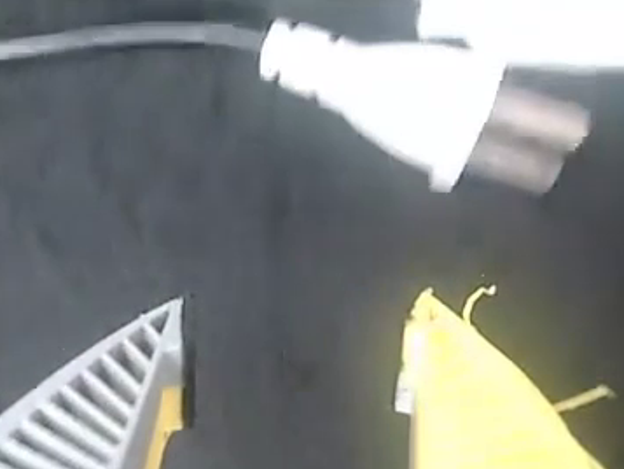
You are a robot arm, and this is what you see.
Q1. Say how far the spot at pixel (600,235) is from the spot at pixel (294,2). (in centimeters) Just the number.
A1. 6

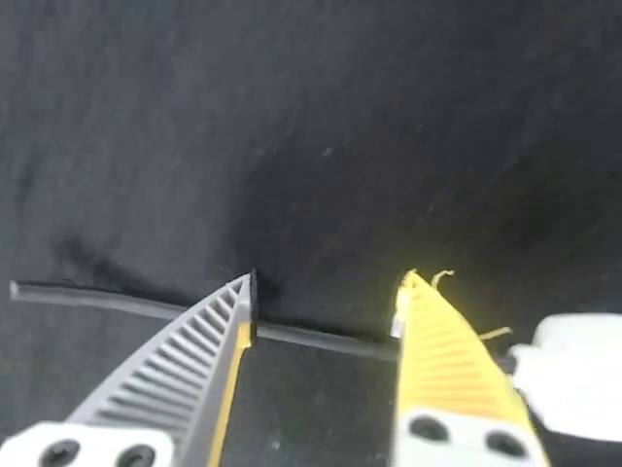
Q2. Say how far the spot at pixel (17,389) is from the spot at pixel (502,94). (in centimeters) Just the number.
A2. 17

